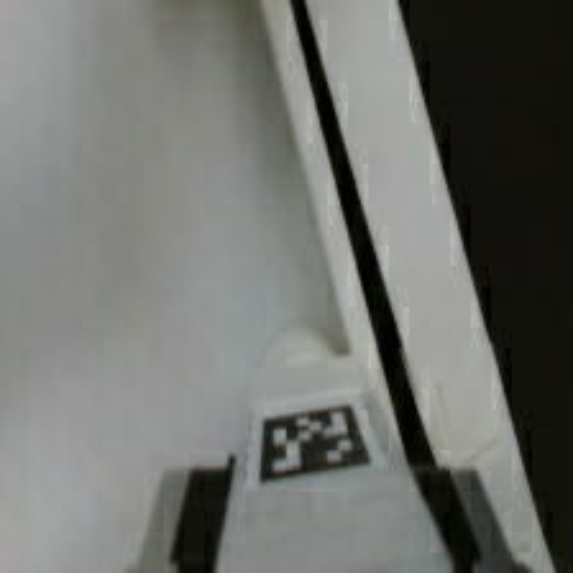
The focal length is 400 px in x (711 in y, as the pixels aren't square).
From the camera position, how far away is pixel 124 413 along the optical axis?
0.497ft

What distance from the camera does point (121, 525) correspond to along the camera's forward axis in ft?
0.514

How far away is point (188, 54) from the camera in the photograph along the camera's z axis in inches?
5.30

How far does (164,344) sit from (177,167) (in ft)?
0.119

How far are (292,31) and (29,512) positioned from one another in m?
0.147

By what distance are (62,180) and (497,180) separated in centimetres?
14.8

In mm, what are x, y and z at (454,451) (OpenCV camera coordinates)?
(46, 27, 114)

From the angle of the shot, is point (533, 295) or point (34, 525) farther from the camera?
point (34, 525)

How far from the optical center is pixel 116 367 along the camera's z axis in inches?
5.89

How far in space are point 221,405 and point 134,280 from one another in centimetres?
4.0

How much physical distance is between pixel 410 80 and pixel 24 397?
152 mm

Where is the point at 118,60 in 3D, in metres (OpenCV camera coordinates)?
(-0.058, -0.042, 0.137)

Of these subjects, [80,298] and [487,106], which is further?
[80,298]

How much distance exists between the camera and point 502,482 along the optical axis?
113 mm

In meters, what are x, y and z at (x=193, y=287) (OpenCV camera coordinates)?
(-0.035, 0.001, 0.143)

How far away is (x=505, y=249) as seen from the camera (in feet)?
0.433

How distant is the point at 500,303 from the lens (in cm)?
13.4

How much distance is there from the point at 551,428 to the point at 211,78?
0.434 ft

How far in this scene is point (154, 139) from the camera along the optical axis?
13.9 cm

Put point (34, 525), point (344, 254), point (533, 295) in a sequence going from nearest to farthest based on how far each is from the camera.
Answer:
point (344, 254) < point (533, 295) < point (34, 525)

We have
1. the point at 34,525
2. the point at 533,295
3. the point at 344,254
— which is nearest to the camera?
the point at 344,254

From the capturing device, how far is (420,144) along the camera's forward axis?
105 mm
